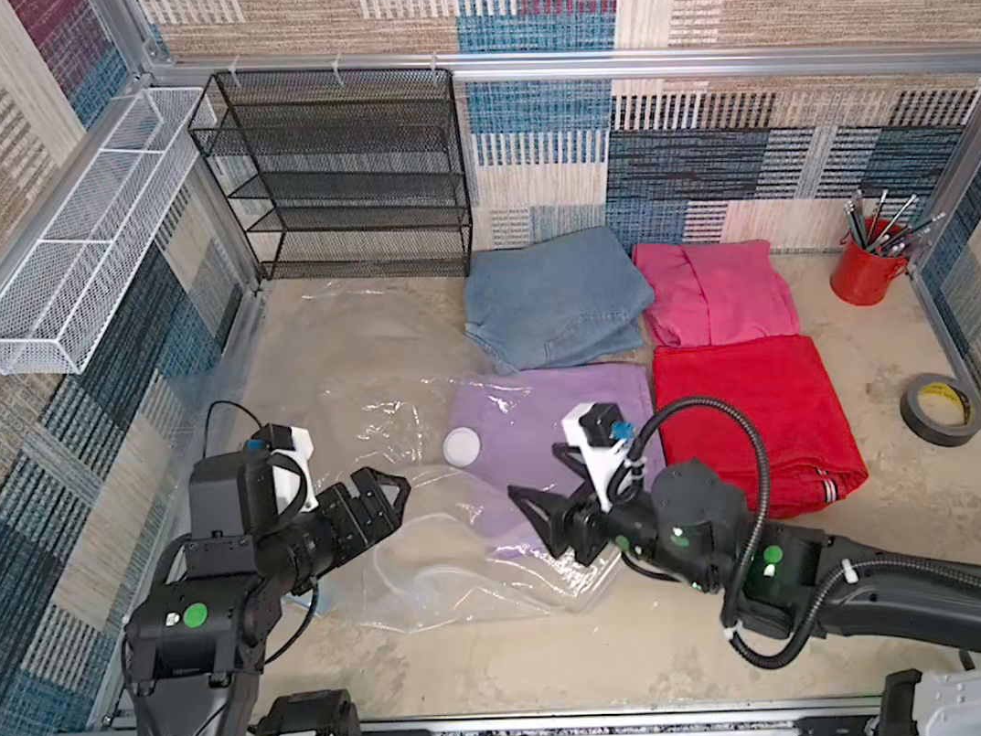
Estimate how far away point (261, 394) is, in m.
1.064
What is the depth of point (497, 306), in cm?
109.9
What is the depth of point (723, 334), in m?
1.062
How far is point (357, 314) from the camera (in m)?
1.187
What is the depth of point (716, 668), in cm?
81.7
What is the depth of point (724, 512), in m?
0.528
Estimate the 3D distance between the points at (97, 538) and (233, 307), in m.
0.479
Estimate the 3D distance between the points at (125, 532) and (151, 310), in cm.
29.9
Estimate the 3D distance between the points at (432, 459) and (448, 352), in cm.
17.4
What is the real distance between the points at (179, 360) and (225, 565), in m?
0.628
